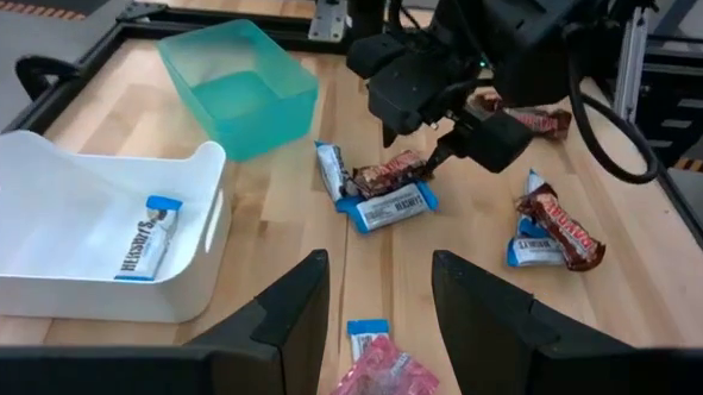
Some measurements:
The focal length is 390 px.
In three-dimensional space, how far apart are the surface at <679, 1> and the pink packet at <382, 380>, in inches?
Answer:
92.4 inches
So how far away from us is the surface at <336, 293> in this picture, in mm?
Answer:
336 millimeters
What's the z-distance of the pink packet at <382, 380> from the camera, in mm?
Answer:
278 millimeters
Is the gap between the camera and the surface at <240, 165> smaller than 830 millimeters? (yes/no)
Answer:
yes
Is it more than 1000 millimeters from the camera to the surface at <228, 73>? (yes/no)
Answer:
no
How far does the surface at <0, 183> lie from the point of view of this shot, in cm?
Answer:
32.1 centimeters
